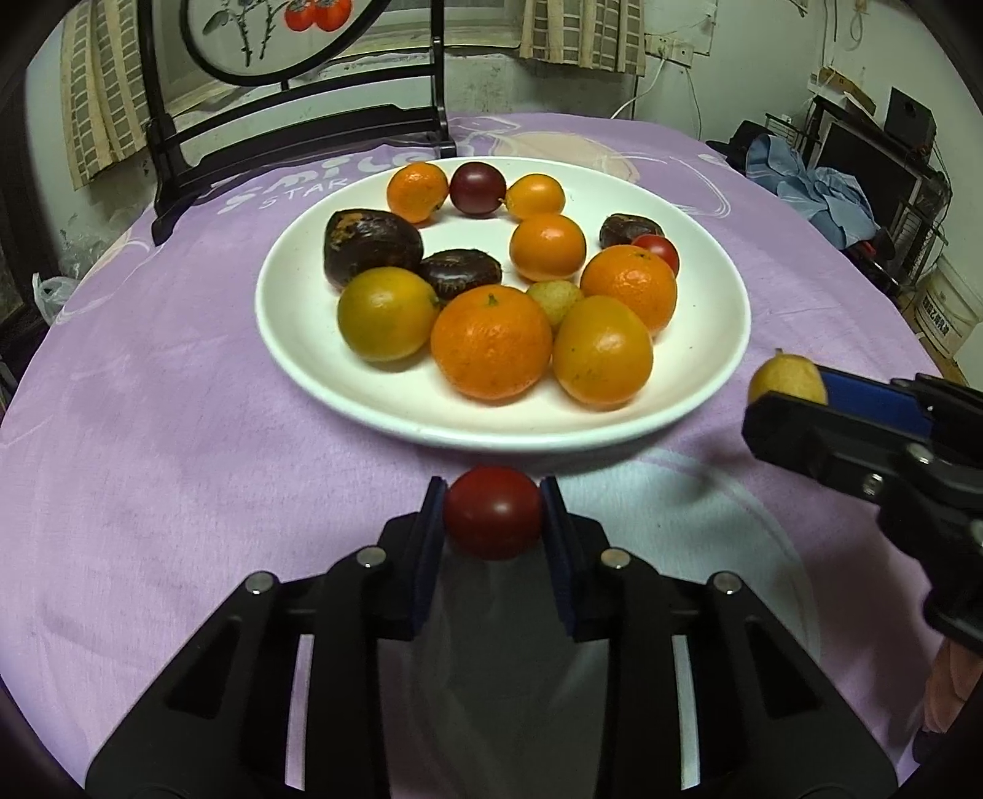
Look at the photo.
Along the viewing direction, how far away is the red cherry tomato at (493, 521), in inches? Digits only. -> 3.9
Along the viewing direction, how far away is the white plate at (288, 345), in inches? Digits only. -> 5.1
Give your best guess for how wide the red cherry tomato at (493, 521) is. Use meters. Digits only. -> 0.028
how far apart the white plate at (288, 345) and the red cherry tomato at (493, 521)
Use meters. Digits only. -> 0.100
